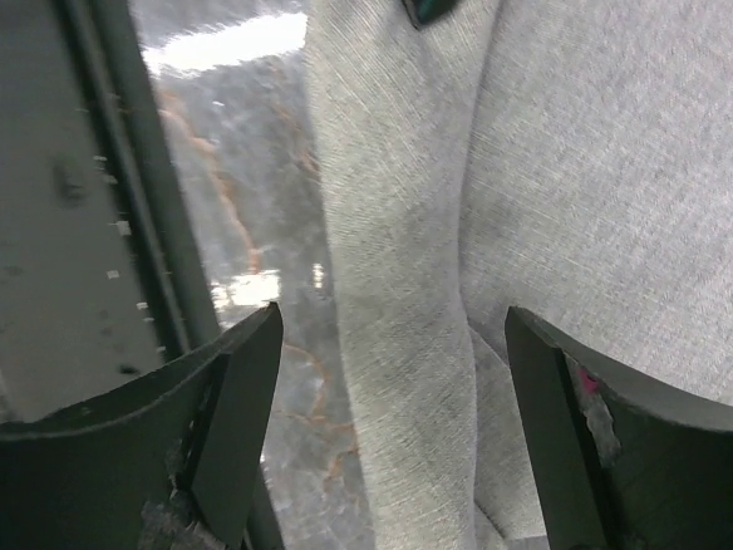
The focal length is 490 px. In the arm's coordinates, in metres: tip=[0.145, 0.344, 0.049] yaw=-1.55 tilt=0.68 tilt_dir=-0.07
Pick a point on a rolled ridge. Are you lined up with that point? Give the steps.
Rolled ridge: pixel (389, 263)
Where the gripper would land if lowered straight down: (389, 303)
Error right in the image: about 0.000 m
Error up in the image: about 0.014 m
Image right, in the arm's axes = (cos(yaw), sin(yaw)) = (cos(-1.55), sin(-1.55)) = (0.021, -1.000)
Image up, in the arm's axes = (-sin(yaw), cos(yaw)) = (1.000, 0.021)
Move = error right * image right + error up * image up = 0.000 * (0.021, -1.000) + 0.014 * (1.000, 0.021) = (0.014, 0.000) m
Goal = tip + move = (0.145, 0.344) + (0.014, 0.000) = (0.159, 0.344) m
Length of the move = sqrt(0.014^2 + 0.000^2) = 0.014 m
Lined up (within 0.02 m)? 0.014 < 0.02, so yes
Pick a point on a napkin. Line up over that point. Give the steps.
Napkin: pixel (629, 137)
Where the gripper would land if lowered straight down: (389, 303)
Error right in the image: about 0.090 m
Error up in the image: about 0.054 m
Image right, in the arm's axes = (cos(yaw), sin(yaw)) = (cos(-1.55), sin(-1.55)) = (0.021, -1.000)
Image up, in the arm's axes = (-sin(yaw), cos(yaw)) = (1.000, 0.021)
Move = error right * image right + error up * image up = 0.090 * (0.021, -1.000) + 0.054 * (1.000, 0.021) = (0.056, -0.089) m
Goal = tip + move = (0.145, 0.344) + (0.056, -0.089) = (0.201, 0.255) m
Length of the move = sqrt(0.056^2 + (-0.089)^2) = 0.105 m
Lined up to begin with (within 0.02 m)? 0.105 >= 0.02, so no
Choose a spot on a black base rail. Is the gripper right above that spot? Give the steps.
Black base rail: pixel (77, 201)
Where the gripper would land if lowered straight down: (389, 303)
Error right in the image: about -0.110 m
Error up in the image: about 0.034 m
Image right, in the arm's axes = (cos(yaw), sin(yaw)) = (cos(-1.55), sin(-1.55)) = (0.021, -1.000)
Image up, in the arm's axes = (-sin(yaw), cos(yaw)) = (1.000, 0.021)
Move = error right * image right + error up * image up = -0.110 * (0.021, -1.000) + 0.034 * (1.000, 0.021) = (0.032, 0.111) m
Goal = tip + move = (0.145, 0.344) + (0.032, 0.111) = (0.177, 0.455) m
Length of the move = sqrt(0.032^2 + 0.111^2) = 0.116 m
Lined up (within 0.02 m)? 0.116 >= 0.02, so no
